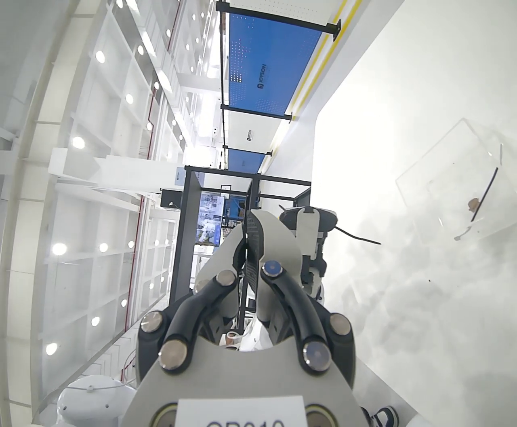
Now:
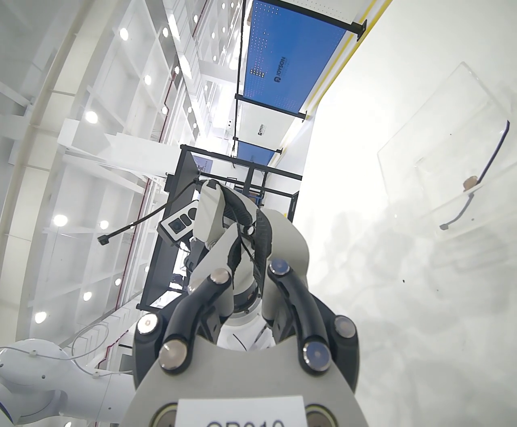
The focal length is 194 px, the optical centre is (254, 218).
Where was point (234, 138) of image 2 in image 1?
[224, 146]
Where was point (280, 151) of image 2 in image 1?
[270, 153]
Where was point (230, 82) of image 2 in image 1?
[210, 90]
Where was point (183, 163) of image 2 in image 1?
[190, 183]
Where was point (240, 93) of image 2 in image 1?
[226, 103]
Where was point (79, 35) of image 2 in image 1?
[57, 62]
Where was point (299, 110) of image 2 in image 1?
[285, 112]
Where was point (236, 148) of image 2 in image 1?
[225, 155]
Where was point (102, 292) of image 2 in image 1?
[109, 315]
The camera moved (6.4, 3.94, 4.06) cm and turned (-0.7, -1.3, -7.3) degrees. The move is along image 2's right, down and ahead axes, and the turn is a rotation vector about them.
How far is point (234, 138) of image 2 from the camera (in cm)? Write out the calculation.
Same point in image 1: (224, 146)
Lens distortion: small
Without the rotation = (224, 146) rotated by (0.7, 1.3, 7.3) degrees = (238, 141)
Parallax in x = 238 - 234 = 4 px, too small to triangulate
Estimated depth ~ 487.6 cm
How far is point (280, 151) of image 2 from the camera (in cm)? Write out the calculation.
Same point in image 1: (270, 153)
Lens distortion: small
Without the rotation = (270, 153) rotated by (0.7, 1.3, 7.3) degrees = (283, 153)
Parallax in x = 283 - 280 = 3 px, too small to triangulate
Estimated depth ~ 488.8 cm
